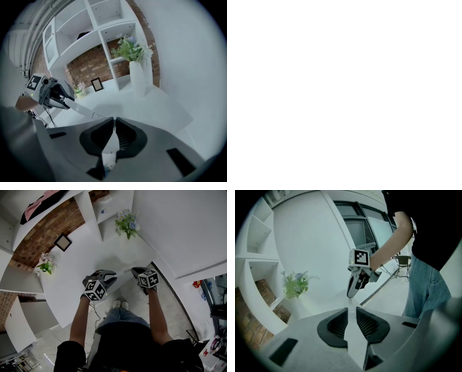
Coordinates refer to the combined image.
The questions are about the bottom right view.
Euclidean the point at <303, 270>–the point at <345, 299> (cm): 63
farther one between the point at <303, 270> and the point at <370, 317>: point at <303, 270>
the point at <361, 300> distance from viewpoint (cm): 107
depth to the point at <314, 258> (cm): 57
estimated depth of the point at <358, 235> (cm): 119
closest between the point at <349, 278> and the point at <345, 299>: point at <345, 299>
